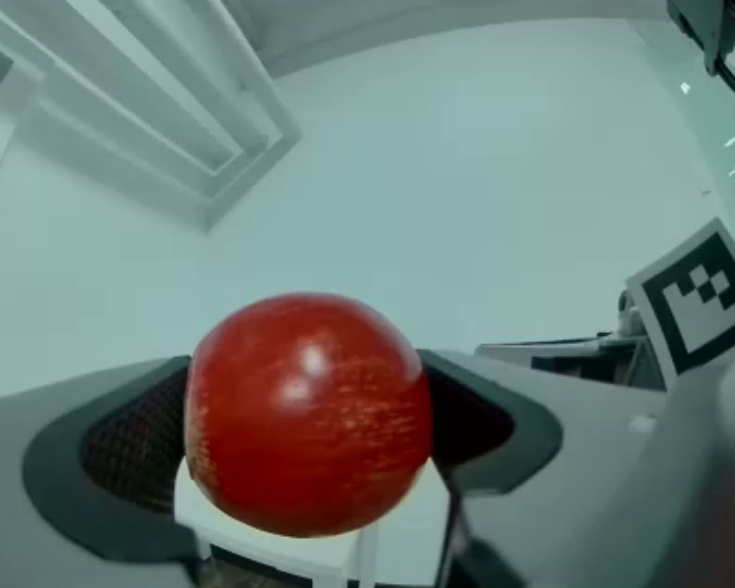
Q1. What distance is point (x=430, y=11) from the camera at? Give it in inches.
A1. 44.1

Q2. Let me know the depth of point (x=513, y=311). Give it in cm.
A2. 90.8

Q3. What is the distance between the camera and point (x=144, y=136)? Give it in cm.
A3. 76.9

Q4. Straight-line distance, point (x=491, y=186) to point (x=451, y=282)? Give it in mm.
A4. 388

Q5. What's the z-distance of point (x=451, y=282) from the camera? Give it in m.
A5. 0.963

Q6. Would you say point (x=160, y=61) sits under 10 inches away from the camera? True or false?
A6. False

